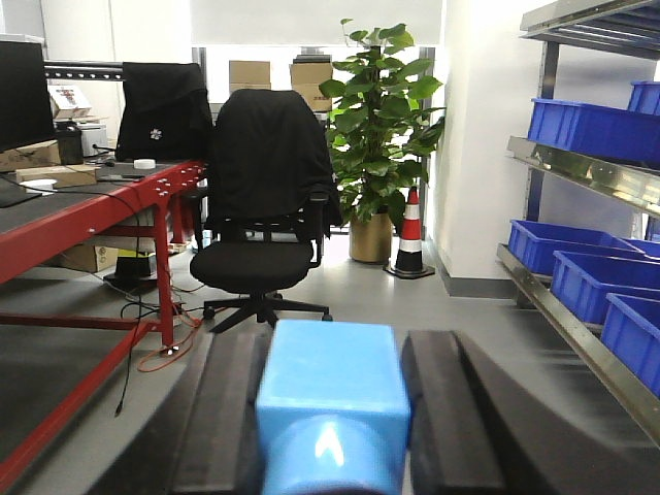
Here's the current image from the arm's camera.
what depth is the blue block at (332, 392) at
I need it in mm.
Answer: 88
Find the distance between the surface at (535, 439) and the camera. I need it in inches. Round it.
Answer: 3
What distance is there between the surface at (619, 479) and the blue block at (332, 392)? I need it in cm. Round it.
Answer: 4
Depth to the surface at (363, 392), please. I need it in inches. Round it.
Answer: 3
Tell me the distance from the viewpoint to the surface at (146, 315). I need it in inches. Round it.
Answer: 97
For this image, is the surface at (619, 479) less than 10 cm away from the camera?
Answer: yes
